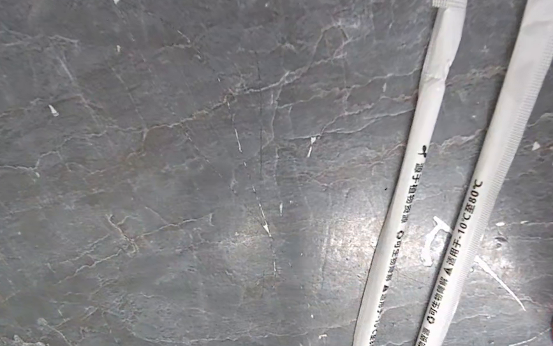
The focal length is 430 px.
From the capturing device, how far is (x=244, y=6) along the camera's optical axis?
160 mm

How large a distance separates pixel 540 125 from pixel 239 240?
0.133m

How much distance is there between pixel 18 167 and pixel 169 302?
91 mm

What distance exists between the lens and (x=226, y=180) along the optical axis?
189 millimetres

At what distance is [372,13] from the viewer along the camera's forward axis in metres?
0.156

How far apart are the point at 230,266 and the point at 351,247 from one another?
0.059 meters

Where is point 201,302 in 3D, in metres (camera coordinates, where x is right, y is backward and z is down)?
(-0.039, -0.220, 0.064)

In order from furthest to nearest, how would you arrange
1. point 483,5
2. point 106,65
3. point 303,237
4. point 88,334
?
1. point 88,334
2. point 303,237
3. point 106,65
4. point 483,5

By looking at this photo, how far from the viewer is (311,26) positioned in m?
0.160

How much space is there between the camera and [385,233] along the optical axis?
7.34 inches

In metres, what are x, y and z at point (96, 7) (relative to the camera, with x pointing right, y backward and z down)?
(-0.064, -0.167, -0.054)

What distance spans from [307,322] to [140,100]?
12.7cm

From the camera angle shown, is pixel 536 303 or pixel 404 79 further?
pixel 536 303

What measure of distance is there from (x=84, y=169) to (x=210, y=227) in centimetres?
6.0

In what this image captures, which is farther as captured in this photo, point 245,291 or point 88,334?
point 88,334

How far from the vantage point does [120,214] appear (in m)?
0.204

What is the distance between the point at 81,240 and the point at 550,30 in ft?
0.695

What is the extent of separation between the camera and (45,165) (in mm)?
198

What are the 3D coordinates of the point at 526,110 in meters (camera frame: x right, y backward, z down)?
(0.091, -0.157, -0.021)

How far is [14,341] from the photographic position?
25.1 cm

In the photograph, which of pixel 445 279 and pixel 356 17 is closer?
pixel 356 17

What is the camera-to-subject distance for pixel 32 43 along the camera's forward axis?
6.93 inches

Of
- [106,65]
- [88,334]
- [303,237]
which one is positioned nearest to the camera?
[106,65]
